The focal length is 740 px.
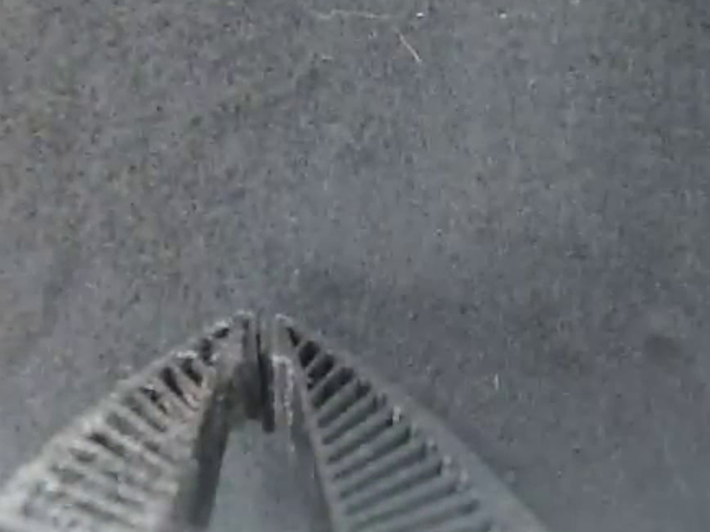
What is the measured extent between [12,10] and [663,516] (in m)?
0.181

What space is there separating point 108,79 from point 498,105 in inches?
3.38

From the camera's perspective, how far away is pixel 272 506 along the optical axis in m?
0.166

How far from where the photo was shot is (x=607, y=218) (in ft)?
0.557

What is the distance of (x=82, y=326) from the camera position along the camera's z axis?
15.8 centimetres

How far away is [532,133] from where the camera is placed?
0.549ft

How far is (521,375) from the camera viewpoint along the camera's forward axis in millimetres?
169

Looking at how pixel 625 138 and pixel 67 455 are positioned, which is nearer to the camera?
pixel 67 455

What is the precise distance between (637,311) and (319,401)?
0.092 metres

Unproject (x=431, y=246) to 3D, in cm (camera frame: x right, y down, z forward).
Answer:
(1.7, -0.4, 16.6)

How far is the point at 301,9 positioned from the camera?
0.161 metres

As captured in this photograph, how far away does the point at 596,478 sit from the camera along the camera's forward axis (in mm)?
171

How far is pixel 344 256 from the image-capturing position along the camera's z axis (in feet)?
0.537

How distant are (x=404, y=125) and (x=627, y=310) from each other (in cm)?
6.4

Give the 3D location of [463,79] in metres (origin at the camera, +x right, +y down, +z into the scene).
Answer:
(0.024, -0.041, 0.165)

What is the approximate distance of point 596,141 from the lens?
16.9 cm

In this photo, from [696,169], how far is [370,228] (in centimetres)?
7.4

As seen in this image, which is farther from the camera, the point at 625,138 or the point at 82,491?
the point at 625,138

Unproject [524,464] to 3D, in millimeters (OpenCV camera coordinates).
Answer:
(37, 44, 170)

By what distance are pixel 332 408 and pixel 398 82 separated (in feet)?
0.278
